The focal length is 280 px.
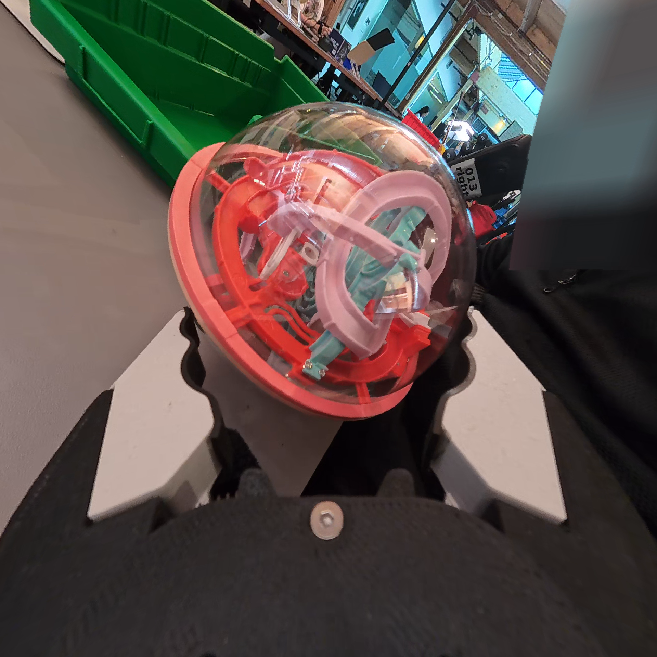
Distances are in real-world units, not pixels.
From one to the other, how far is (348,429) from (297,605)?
0.18m

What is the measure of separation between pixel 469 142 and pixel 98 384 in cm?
440.8

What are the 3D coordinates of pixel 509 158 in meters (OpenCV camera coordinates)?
(0.168, -0.158, 0.256)

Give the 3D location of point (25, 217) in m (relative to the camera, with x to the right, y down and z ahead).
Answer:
(-0.174, -0.064, 0.158)

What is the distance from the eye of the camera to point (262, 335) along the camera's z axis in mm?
102

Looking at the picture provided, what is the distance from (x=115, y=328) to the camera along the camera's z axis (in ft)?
0.50

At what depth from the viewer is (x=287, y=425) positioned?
0.595 feet

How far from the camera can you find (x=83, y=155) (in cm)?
20.9

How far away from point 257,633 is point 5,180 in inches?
10.06

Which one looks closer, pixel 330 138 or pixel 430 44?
pixel 330 138

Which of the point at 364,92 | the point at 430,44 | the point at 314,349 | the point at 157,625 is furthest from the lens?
the point at 430,44

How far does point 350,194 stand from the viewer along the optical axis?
0.11 meters

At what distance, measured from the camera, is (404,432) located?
0.25m

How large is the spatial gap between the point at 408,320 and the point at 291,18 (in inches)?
121.42

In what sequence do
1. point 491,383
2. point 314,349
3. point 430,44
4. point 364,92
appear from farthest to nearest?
point 430,44 > point 364,92 > point 314,349 > point 491,383

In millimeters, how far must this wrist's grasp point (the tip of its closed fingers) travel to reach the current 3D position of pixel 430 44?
7256

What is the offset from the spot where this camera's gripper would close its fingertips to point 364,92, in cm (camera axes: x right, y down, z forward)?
(45.6, -296.8, 333.4)

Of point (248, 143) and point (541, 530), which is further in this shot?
point (248, 143)

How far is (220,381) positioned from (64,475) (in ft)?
0.37

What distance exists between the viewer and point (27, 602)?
0.04 m

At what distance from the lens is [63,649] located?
37mm

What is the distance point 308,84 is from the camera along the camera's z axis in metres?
0.40

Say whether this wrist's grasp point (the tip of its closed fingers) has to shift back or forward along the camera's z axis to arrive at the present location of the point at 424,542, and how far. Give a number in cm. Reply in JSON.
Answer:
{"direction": "back", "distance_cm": 10.5}

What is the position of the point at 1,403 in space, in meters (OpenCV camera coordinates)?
(-0.132, 0.030, 0.112)

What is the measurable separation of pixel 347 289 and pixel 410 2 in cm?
755.8

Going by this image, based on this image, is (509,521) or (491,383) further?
(491,383)

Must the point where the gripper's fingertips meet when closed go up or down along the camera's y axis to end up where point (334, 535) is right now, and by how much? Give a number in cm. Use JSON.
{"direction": "down", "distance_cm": 5.2}
